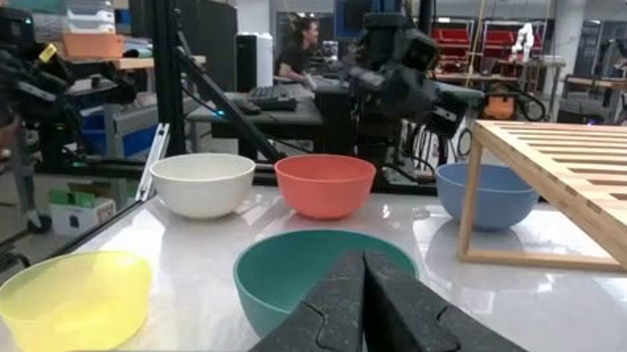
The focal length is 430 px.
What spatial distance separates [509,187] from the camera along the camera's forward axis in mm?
639

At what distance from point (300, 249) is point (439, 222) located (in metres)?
0.30

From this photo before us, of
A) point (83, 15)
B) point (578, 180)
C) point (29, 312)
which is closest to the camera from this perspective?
point (578, 180)

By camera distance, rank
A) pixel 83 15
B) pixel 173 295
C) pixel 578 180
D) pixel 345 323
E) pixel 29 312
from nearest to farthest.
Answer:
pixel 345 323
pixel 578 180
pixel 29 312
pixel 173 295
pixel 83 15

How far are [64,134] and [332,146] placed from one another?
63.8 cm

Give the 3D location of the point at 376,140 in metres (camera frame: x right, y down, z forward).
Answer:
(0.111, -0.061, 0.764)

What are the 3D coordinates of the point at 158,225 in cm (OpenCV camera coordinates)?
(-22.1, 7.1, 61.3)

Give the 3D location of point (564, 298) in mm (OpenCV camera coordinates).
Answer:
(268, 131, 447)

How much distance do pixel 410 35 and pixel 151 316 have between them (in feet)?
1.53

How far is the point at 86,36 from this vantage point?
208.0 centimetres

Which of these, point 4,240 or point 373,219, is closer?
point 373,219

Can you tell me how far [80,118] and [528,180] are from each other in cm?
81.5

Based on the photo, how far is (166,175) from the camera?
646 mm

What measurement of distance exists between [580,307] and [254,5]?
4512 mm

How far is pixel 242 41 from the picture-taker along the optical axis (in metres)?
1.83

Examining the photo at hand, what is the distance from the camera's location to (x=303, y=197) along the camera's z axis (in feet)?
1.97

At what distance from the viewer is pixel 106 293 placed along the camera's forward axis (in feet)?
1.35

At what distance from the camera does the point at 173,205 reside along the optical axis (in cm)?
59.6

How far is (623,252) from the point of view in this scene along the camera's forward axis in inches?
7.56

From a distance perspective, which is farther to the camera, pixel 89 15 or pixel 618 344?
pixel 89 15

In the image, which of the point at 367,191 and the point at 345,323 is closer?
the point at 345,323

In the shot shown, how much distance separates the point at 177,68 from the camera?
746 millimetres

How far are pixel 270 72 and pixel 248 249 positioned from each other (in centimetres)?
156.7
